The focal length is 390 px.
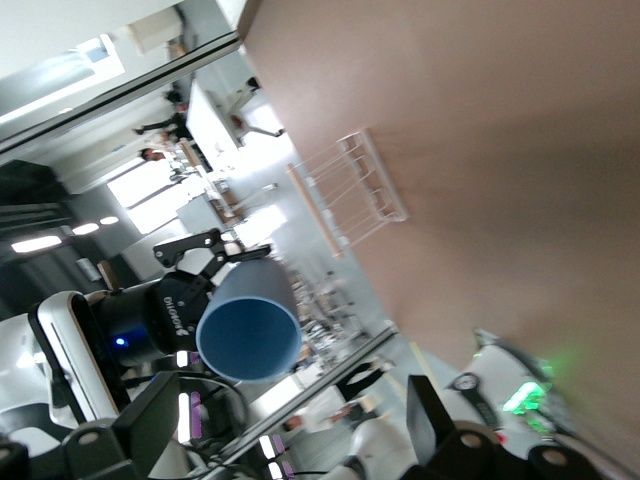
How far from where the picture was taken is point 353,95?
802mm

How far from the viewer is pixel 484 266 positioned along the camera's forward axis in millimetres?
748

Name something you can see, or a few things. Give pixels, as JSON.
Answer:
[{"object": "rack", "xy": [350, 189]}, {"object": "cup", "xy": [247, 326]}]

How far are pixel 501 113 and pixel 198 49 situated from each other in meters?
0.962

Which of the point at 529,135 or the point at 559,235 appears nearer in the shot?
the point at 529,135

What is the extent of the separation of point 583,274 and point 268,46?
0.903 metres

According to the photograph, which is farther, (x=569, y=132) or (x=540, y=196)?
(x=540, y=196)

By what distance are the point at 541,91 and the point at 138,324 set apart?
0.495 metres

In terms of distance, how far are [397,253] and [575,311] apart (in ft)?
1.696

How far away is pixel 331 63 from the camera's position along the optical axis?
80.3 cm

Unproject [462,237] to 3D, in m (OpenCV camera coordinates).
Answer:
(0.274, -0.008, 0.757)

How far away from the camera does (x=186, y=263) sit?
368mm

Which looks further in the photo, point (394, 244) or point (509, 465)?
point (394, 244)

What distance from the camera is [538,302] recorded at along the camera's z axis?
0.666 m

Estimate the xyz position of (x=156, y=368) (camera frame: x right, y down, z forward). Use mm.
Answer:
(-153, 117, 354)

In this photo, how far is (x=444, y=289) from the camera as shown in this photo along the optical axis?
0.950m

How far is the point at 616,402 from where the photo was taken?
63.9 centimetres

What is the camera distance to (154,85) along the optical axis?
3.678 ft
